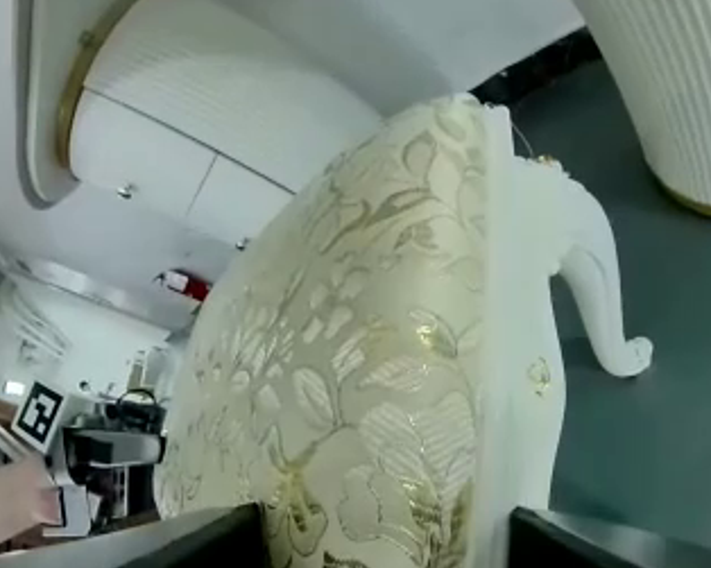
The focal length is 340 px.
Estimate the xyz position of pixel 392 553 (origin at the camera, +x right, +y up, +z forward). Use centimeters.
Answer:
(0.8, -6.1, 6.3)

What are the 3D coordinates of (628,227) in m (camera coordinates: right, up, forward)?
(0.383, 0.096, 0.410)

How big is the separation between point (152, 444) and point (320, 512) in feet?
0.827

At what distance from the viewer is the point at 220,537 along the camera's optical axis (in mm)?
58

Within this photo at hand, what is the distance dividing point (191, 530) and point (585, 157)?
0.715 metres

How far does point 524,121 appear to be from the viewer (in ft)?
2.373

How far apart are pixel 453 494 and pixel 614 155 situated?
2.134ft

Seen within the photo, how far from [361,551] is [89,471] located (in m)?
0.324

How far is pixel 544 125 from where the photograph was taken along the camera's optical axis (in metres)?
0.662

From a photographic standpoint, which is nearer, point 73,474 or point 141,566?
point 141,566

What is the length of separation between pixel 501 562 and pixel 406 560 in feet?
0.076

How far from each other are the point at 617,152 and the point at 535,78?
14.46 inches

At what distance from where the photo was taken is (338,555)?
6.9 cm

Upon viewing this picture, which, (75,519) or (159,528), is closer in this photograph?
(159,528)

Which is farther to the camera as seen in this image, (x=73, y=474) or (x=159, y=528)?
(x=73, y=474)

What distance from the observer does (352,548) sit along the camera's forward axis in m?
0.068

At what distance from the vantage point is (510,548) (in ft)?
0.197

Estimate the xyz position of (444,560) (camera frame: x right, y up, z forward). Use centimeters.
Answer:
(1.9, -6.0, 5.8)

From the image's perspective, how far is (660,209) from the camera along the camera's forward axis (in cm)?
38.0

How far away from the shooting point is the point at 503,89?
780 millimetres

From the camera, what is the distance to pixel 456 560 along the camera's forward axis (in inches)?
2.26
